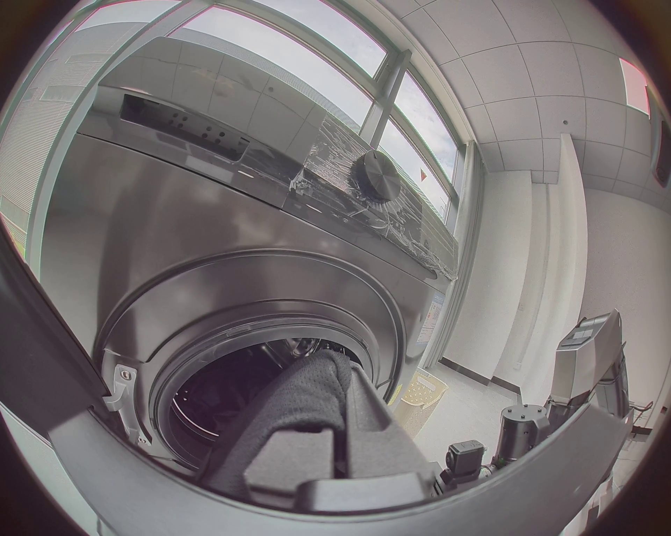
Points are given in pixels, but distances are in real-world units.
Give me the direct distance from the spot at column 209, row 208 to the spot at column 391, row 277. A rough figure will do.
214 millimeters.
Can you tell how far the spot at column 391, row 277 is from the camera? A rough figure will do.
235 millimeters.
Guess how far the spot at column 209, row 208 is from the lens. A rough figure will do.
115 millimeters.
